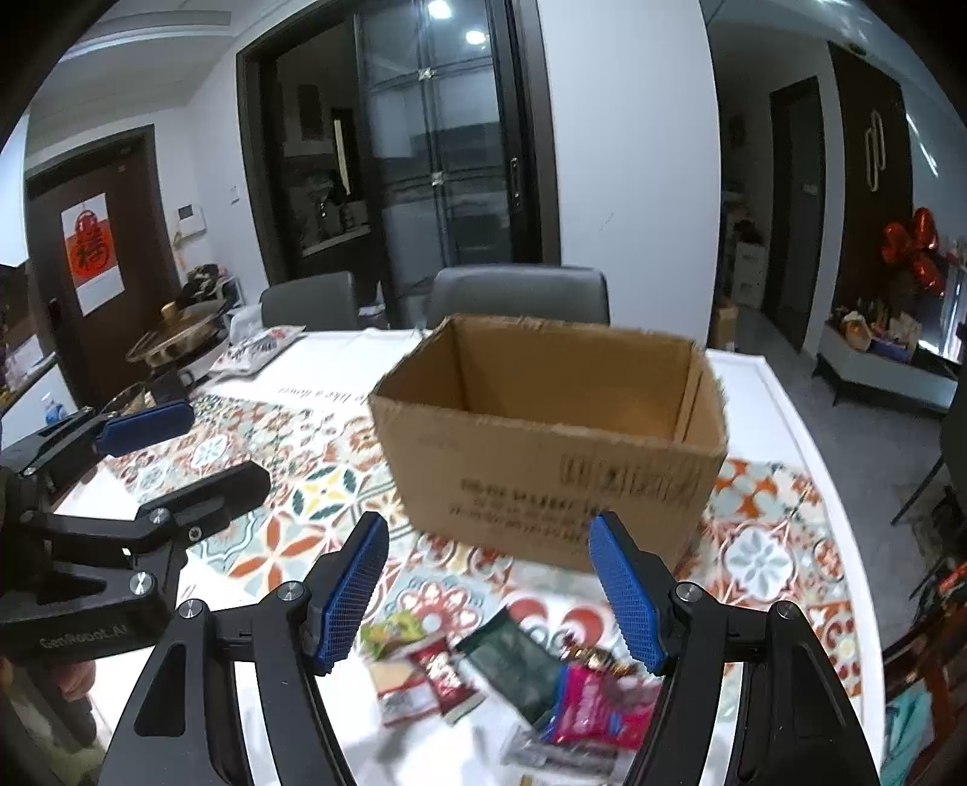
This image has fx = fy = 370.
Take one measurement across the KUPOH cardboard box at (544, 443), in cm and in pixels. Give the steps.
True span: about 20.2 cm
Edge pixels: (529, 560), (561, 323)
Apparent span = sqrt((561 - 529)^2 + (560 - 323)^2) = 239 px
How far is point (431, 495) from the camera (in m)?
0.281
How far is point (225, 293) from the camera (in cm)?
168.1
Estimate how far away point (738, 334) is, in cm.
227.6
